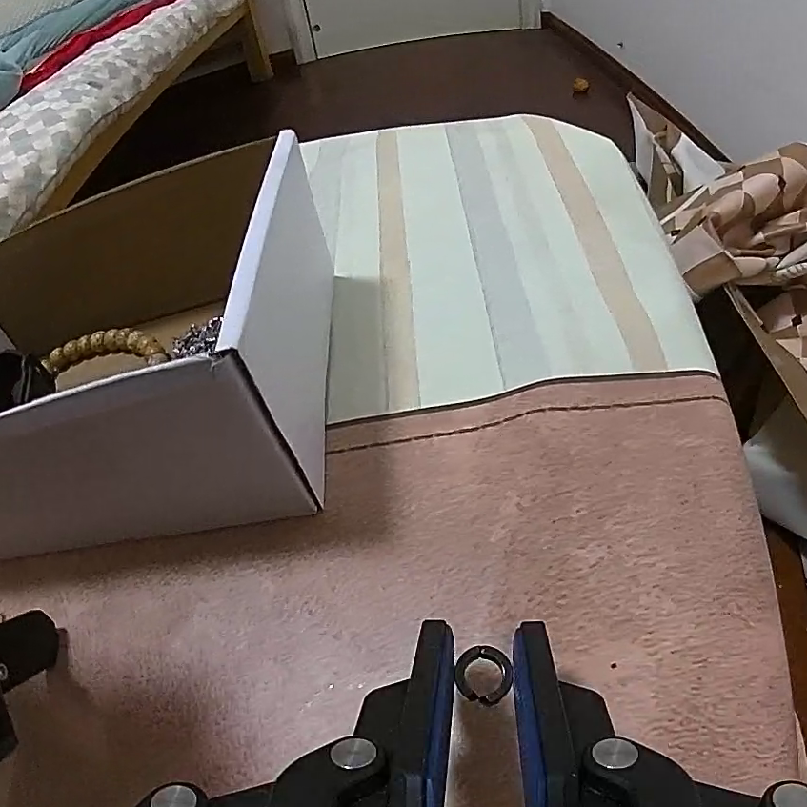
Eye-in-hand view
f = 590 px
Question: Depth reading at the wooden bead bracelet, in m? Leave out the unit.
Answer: 0.218

